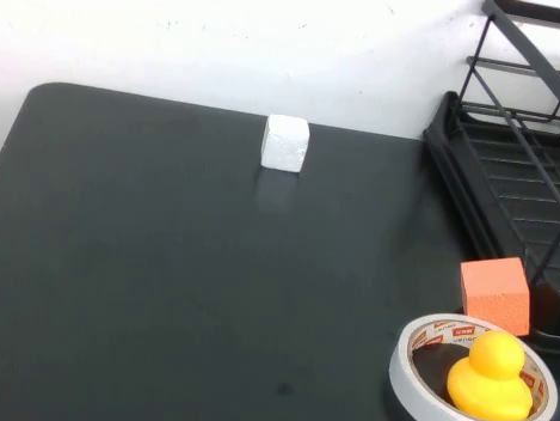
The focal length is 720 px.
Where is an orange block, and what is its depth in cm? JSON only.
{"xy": [496, 290], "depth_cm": 47.3}
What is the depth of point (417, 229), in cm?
58.3
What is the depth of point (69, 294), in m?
0.452
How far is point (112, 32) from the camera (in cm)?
66.9
